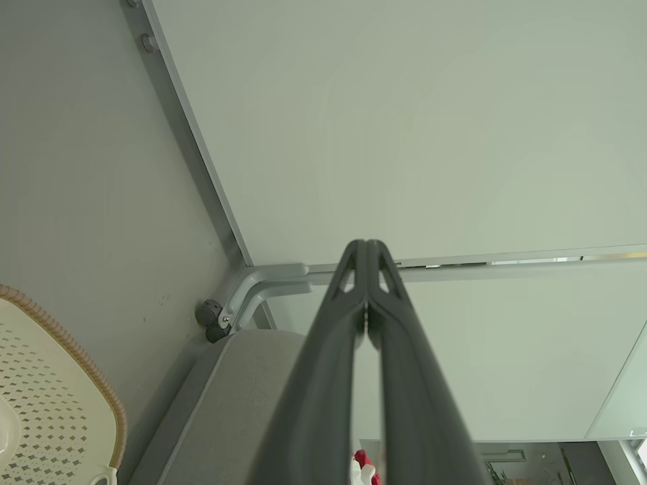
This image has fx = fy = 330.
Estimate, in the real 3D scene, the distance from the surface at [79, 36] to the surface at [420, 78]. (Unit: m) Answer: 0.606
Estimate, in the real 3D scene, the distance from the surface at [48, 389] to the surface at [636, 345]. (Unit: m) Answer: 1.412
Estimate, in the real 3D scene, the distance from the surface at [564, 37] to the surface at [534, 271]. (Unit: m) Answer: 0.561
Estimate the distance between the camera and the surface at [564, 37]. (Unit: m) Answer: 0.525
How far away does the surface at [420, 78] sit from the point where this was shot? (Unit: m) Answer: 0.615
Say the depth of the surface at [636, 345]. (Unit: m) Answer: 0.923
Where along the depth axis is the surface at [386, 217], counting from the camera? (Unit: m) Answer: 0.815
